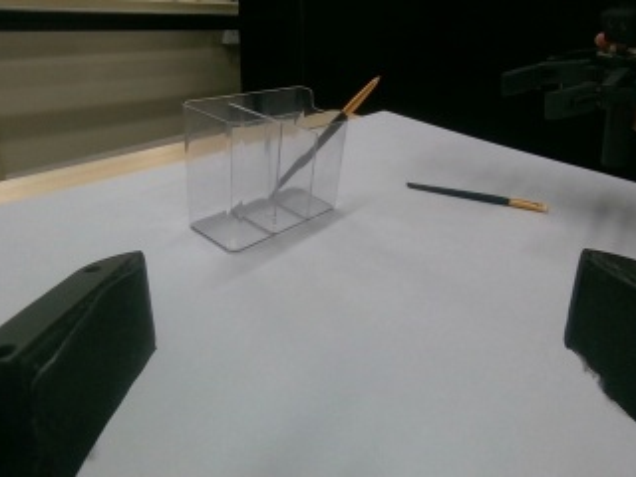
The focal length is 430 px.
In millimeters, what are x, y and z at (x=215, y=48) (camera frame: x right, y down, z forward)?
(-407, -756, 1710)

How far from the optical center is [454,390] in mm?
236

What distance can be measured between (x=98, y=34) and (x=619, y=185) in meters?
1.484

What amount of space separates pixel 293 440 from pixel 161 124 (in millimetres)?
1673

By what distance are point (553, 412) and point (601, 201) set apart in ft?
1.161

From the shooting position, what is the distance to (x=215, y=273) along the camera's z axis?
0.306 metres

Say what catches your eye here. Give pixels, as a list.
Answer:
- clear plastic holder (267, 163)

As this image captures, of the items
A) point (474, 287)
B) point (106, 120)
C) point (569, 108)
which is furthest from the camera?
point (106, 120)

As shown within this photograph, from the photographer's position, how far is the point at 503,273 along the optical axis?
34.2 cm

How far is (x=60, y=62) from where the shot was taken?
1321 millimetres

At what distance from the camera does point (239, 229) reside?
0.323 metres

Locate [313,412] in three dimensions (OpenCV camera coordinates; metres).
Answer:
(-0.002, 0.087, 0.214)

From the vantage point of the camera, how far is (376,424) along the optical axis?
21.2 centimetres

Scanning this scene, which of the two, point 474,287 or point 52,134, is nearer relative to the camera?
point 474,287

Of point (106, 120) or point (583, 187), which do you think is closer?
point (583, 187)

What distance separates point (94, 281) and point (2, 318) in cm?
22.5

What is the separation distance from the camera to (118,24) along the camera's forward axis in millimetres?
1185

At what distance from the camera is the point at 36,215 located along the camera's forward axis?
348 millimetres
